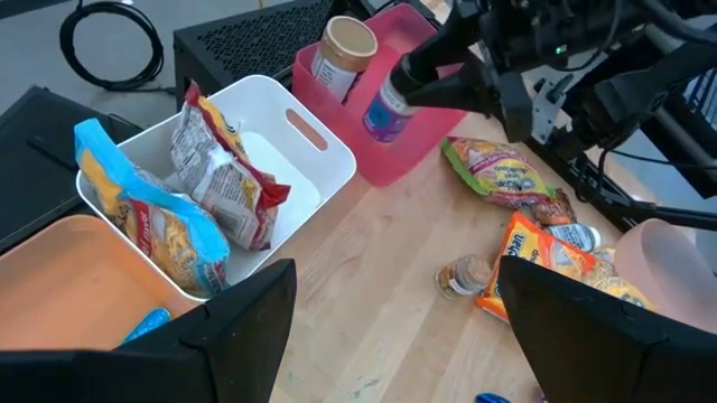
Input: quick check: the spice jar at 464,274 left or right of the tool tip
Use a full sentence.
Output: To center on the spice jar at 464,274, the arm must translate right.
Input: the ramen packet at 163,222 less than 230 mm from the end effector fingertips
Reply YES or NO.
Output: YES
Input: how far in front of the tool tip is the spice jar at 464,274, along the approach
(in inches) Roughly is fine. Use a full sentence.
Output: The spice jar at 464,274 lies ahead of the gripper tips, along the gripper axis, by 10 in.
